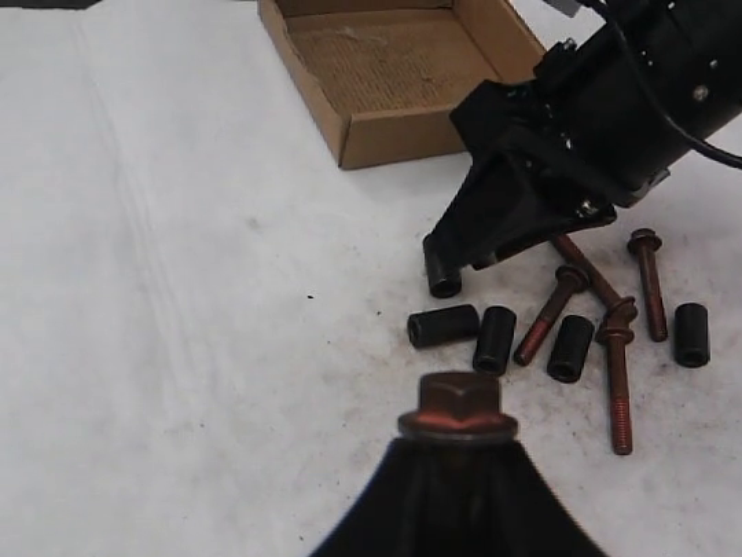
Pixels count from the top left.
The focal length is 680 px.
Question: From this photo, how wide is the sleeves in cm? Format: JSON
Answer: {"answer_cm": 1.7}

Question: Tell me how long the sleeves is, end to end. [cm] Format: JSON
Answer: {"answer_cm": 3.6}

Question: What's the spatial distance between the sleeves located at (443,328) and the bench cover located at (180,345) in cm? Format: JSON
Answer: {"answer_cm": 12.2}

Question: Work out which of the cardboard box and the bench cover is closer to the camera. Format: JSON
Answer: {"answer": "bench cover"}

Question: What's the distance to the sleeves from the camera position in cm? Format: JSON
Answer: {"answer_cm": 33.6}

